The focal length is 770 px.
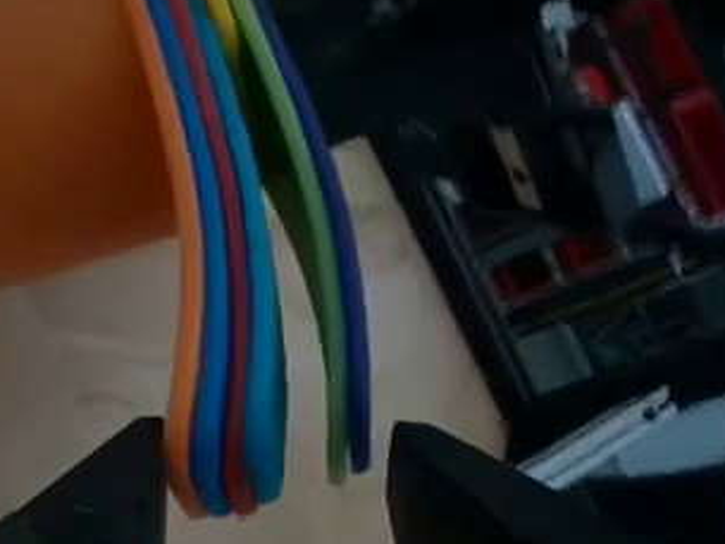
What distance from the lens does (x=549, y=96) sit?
0.717 ft

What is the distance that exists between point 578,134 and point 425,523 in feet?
0.56

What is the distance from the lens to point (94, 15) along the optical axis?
0.12 m

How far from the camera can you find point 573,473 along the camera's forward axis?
22.95 inches

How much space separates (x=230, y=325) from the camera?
3.95 inches

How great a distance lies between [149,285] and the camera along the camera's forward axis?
253mm

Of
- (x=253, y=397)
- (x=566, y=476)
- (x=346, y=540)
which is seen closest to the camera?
(x=253, y=397)

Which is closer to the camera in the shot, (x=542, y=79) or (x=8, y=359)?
(x=8, y=359)

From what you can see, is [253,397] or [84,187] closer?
[253,397]

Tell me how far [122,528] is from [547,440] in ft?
2.03

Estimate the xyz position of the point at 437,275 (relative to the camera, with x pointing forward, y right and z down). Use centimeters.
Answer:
(67.5, 5.9, 0.4)

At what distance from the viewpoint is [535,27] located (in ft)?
0.69

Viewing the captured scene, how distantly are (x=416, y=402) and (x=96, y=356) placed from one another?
298 millimetres

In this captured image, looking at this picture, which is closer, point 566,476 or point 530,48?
point 530,48

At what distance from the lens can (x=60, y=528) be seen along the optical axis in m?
0.07

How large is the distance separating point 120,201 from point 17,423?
0.228ft

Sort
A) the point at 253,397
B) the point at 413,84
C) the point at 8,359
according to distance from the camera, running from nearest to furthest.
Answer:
1. the point at 253,397
2. the point at 8,359
3. the point at 413,84

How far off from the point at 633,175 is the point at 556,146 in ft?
0.09

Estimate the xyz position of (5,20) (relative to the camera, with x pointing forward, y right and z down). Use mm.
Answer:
(121, -58, -42)

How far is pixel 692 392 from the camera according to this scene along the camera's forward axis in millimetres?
618

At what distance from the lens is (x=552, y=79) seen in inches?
8.55

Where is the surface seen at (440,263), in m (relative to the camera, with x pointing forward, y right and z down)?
(0.671, 0.061, -0.006)

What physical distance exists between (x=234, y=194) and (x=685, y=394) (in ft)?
1.90
